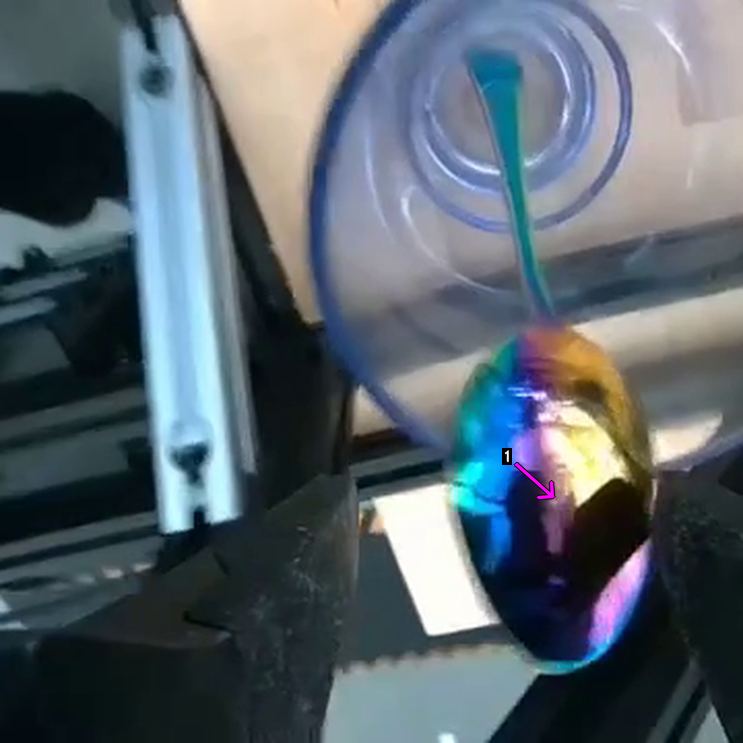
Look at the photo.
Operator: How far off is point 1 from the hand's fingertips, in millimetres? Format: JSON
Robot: {"answer_mm": 10}
